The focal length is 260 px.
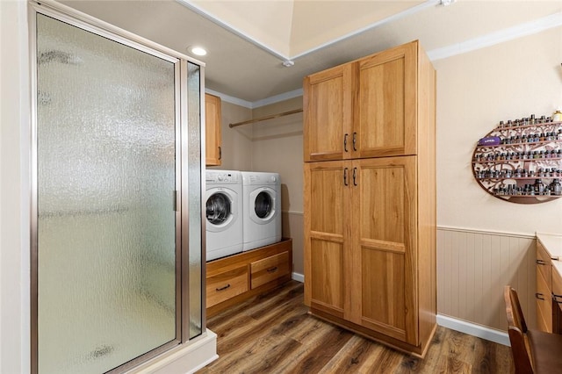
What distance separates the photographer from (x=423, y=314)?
6.14 feet

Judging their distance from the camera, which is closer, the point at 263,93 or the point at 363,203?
the point at 363,203

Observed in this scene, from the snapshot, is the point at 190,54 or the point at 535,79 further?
the point at 190,54

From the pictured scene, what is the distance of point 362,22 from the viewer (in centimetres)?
192

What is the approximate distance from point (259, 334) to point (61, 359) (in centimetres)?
128

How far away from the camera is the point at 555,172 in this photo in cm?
172

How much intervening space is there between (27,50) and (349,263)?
2.22 m

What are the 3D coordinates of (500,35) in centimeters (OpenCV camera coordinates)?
(160, -111, 192)

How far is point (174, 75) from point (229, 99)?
74.5 inches

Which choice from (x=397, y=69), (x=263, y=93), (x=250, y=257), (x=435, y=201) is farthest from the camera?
(x=263, y=93)

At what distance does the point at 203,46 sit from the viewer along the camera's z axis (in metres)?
2.14

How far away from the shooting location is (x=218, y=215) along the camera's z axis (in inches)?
103

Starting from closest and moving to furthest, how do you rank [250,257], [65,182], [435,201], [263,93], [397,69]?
[65,182] < [397,69] < [435,201] < [250,257] < [263,93]

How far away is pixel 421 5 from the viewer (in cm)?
167

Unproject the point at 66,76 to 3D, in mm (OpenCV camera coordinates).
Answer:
(-994, -510, 1215)

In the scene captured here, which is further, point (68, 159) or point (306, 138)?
point (306, 138)

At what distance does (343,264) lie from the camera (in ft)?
6.95

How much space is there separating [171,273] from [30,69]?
3.97 ft

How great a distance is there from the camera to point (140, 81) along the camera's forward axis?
147 centimetres

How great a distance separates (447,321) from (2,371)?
2.77 m

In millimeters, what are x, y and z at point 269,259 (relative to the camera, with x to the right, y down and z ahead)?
(-131, 801, 2902)

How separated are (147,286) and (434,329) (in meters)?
2.18

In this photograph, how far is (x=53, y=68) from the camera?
1.18 metres
